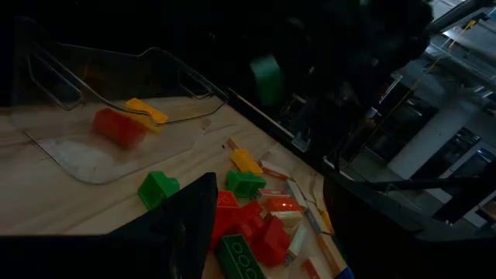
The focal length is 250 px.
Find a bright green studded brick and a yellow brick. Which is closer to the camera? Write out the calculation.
Bright green studded brick: at (245, 182), depth ≈ 41.4 cm
Yellow brick: at (242, 158), depth ≈ 51.1 cm
Compare the depths: 41.4 < 51.1
Answer: bright green studded brick
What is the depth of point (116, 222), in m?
0.261
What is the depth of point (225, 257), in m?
0.278
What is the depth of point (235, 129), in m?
0.696
